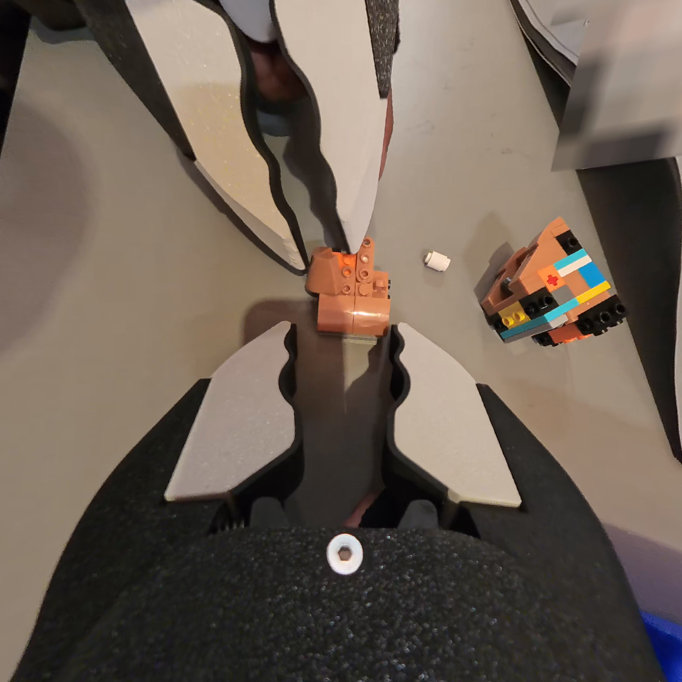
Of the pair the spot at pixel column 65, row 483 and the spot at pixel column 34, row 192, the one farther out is the spot at pixel column 34, row 192.
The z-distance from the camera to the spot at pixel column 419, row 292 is 154 millimeters.
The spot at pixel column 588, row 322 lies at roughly 119 millimeters from the camera.
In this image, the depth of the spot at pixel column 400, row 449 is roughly 72 millimeters.
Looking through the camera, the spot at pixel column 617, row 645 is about 43 millimeters away.
